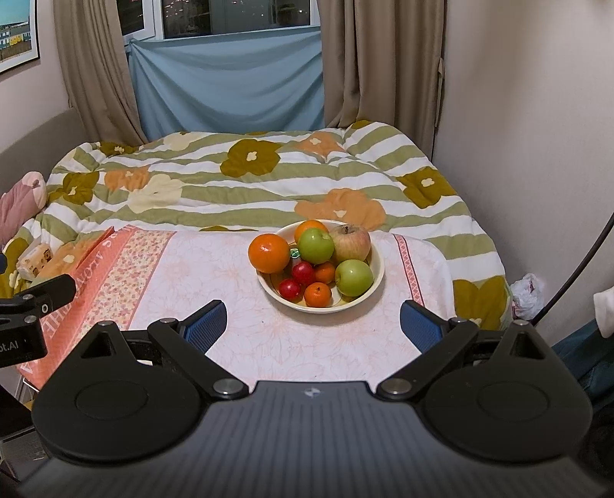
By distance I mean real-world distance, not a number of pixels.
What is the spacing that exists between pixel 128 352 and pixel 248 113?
168.0 centimetres

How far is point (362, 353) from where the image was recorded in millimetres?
358

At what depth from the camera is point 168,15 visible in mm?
1114

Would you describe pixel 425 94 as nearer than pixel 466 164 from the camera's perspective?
No

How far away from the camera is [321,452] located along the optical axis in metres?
0.039

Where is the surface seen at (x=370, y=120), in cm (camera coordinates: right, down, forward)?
(29.8, -57.8, 131.2)

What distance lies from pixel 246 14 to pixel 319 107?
718 millimetres

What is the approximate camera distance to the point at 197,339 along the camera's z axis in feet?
0.334

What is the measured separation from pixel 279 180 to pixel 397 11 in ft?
3.386

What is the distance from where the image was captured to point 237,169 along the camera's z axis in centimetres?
107.8

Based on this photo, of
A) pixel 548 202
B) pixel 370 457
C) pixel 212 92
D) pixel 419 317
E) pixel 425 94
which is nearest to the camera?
pixel 370 457

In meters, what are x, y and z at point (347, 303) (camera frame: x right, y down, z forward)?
(0.050, 0.091, 0.382)

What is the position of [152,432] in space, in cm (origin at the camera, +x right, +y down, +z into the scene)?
(-2.9, 3.6, 3.8)

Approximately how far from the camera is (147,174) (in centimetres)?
106.8

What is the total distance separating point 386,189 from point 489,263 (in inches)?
16.76

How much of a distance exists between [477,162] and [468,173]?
0.289 feet

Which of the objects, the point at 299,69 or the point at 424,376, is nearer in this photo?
the point at 424,376

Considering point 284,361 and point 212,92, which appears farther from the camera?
point 212,92

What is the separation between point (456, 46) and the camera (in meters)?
1.012

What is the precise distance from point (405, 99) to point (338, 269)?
1.290 metres

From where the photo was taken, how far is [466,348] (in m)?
0.073

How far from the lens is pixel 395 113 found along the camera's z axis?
1359 mm

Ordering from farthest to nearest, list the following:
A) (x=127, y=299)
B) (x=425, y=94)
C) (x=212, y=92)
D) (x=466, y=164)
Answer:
(x=212, y=92) → (x=425, y=94) → (x=466, y=164) → (x=127, y=299)
